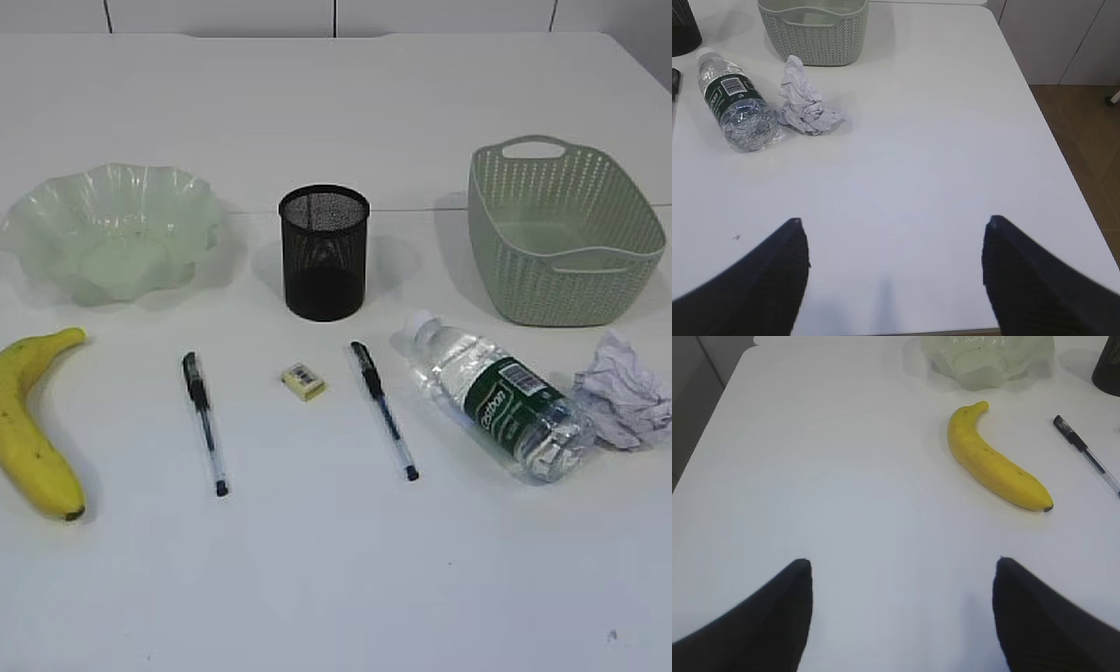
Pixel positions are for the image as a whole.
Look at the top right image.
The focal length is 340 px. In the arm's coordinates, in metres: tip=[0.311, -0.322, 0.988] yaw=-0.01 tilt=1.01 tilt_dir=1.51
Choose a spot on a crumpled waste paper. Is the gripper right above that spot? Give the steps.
Crumpled waste paper: pixel (805, 100)
Spot straight below the gripper: (870, 321)
Gap right in the picture ≈ -0.081 m
Gap up in the picture ≈ 0.231 m
Picture right, in the arm's axes = (cos(yaw), sin(yaw)) = (cos(-0.01), sin(-0.01)) = (1.000, -0.010)
Picture up, in the arm's axes = (-sin(yaw), cos(yaw)) = (0.010, 1.000)
Move = gap right × picture right + gap up × picture up = -0.081 × (1.000, -0.010) + 0.231 × (0.010, 1.000) = (-0.079, 0.232) m
Target = tip + move = (0.311, -0.322) + (-0.079, 0.232) = (0.232, -0.090) m
Length of the move = √((-0.079)² + 0.232²) = 0.245 m
Lined up (within 0.02 m)? 0.245 ≥ 0.02, so no
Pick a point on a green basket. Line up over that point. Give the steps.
Green basket: pixel (813, 29)
Spot straight below the gripper: (870, 321)
Gap right in the picture ≈ -0.086 m
Gap up in the picture ≈ 0.356 m
Picture right, in the arm's axes = (cos(yaw), sin(yaw)) = (cos(-0.01), sin(-0.01)) = (1.000, -0.010)
Picture up, in the arm's axes = (-sin(yaw), cos(yaw)) = (0.010, 1.000)
Move = gap right × picture right + gap up × picture up = -0.086 × (1.000, -0.010) + 0.356 × (0.010, 1.000) = (-0.082, 0.357) m
Target = tip + move = (0.311, -0.322) + (-0.082, 0.357) = (0.229, 0.035) m
Length of the move = √((-0.082)² + 0.357²) = 0.366 m
Lined up before moving (within 0.02 m)? 0.366 ≥ 0.02, so no
